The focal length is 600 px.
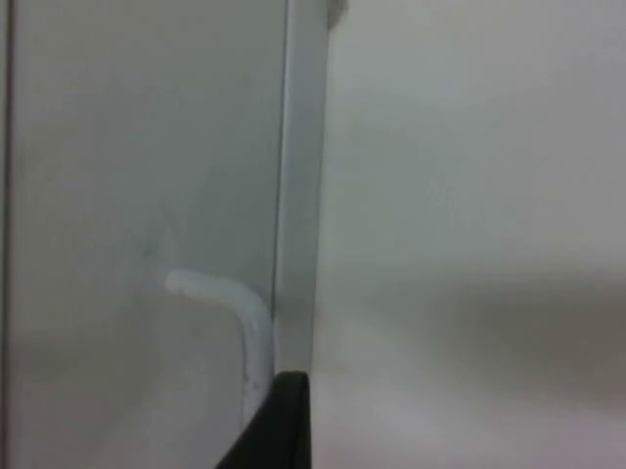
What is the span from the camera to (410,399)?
16.9 cm

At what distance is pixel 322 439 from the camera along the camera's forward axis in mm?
185

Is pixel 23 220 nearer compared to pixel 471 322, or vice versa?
pixel 23 220

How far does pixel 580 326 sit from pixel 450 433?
4.5cm

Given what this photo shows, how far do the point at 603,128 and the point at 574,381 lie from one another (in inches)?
2.37

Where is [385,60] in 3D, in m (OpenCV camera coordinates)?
(0.020, -0.053, 0.172)

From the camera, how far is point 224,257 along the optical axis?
14.1cm

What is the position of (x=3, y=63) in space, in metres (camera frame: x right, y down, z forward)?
(-0.049, -0.029, 0.095)

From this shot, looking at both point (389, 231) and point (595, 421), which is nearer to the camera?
point (595, 421)

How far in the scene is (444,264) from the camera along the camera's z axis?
16.3 centimetres

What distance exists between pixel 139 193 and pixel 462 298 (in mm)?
88

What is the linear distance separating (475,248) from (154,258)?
0.083 metres

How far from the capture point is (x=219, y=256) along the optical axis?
0.458 feet

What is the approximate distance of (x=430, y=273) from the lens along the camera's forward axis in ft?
0.541

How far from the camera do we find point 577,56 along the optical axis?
14.4 centimetres

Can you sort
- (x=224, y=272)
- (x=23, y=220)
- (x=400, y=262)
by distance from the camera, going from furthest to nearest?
(x=400, y=262) → (x=224, y=272) → (x=23, y=220)

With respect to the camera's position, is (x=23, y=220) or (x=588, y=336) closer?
(x=23, y=220)

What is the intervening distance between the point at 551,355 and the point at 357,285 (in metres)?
0.056

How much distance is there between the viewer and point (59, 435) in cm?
11.0

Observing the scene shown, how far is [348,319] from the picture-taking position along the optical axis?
17.9 centimetres

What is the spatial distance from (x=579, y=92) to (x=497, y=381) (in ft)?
0.243

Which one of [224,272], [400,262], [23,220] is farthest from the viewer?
[400,262]

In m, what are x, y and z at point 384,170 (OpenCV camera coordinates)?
(0.020, -0.022, 0.172)
